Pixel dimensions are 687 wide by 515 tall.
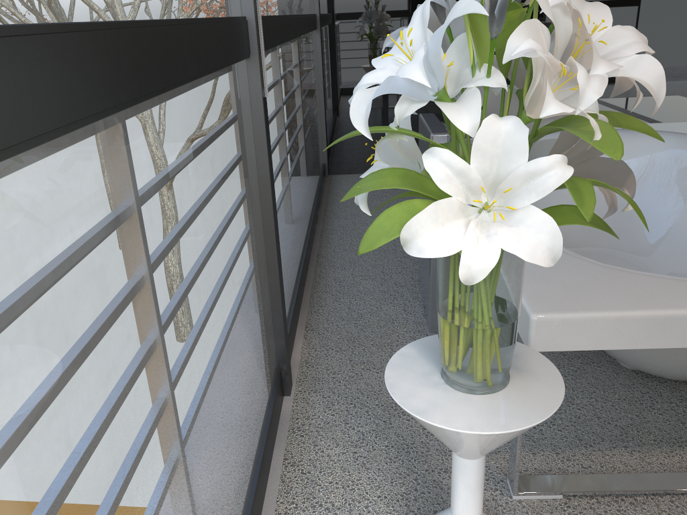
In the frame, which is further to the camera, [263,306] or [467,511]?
[263,306]

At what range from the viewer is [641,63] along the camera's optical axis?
76cm

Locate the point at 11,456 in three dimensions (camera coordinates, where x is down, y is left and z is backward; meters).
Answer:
(0.64, 1.04, -1.86)

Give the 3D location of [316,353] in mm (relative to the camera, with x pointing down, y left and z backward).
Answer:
(351, 91, -2040)

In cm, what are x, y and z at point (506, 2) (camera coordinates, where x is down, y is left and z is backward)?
(-29, -19, -69)

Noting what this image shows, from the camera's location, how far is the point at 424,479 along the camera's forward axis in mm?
1471

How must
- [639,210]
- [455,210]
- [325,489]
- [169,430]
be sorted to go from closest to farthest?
[455,210] → [639,210] → [325,489] → [169,430]

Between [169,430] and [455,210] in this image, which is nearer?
[455,210]

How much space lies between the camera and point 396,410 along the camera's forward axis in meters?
1.73

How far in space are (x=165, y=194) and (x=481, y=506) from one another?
317 inches

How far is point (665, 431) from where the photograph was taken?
1595 mm

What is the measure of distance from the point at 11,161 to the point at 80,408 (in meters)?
2.17

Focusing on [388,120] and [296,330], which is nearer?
[296,330]

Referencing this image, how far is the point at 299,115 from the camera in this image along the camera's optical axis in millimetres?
3819

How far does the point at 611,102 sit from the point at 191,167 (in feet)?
11.3

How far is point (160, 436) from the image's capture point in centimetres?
299

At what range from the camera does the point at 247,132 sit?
2361mm

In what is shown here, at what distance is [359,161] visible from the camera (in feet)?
13.9

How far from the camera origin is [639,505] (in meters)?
1.37

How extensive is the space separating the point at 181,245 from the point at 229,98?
5.22m

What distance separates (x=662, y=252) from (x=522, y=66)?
195cm

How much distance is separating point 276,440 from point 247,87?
1.42 metres

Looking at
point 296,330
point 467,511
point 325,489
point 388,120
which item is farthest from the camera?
point 388,120
